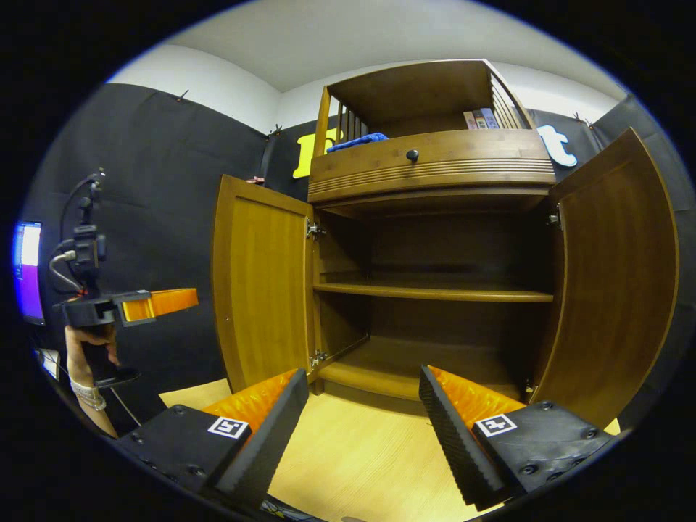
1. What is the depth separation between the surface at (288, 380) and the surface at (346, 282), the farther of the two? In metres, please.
Approx. 0.538 meters.
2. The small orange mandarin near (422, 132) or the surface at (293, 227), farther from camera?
I can't see the small orange mandarin here.
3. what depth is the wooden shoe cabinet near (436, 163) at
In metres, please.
Approx. 0.410 meters.
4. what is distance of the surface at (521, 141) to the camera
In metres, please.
Approx. 0.308 meters.
